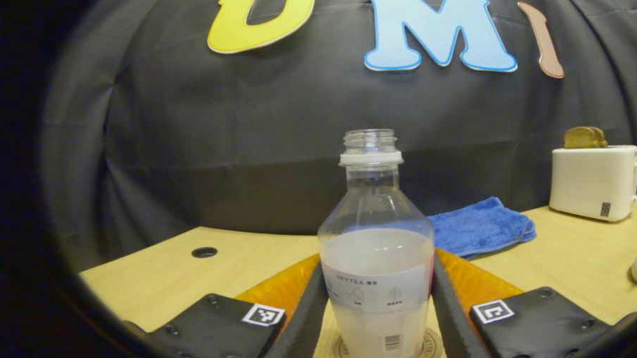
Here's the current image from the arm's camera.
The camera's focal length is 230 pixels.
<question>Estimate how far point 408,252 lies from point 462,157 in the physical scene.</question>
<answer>From point 462,157 to point 408,252 it is 41.8 cm.</answer>
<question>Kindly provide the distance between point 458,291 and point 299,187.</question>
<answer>The 3D distance between point 458,291 and point 299,187 comes to 42.5 cm.</answer>
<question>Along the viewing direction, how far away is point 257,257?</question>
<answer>From the lens, point 257,257 is about 42.5 cm away.</answer>
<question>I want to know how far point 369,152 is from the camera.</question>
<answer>Seen from the camera, point 369,152 lies at a depth of 10.8 cm.</answer>
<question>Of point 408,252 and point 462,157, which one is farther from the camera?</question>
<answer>Looking at point 462,157 and point 408,252, the one further back is point 462,157.</answer>
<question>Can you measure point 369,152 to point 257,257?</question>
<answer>The 3D distance between point 369,152 and point 257,257 comes to 40.2 cm.</answer>
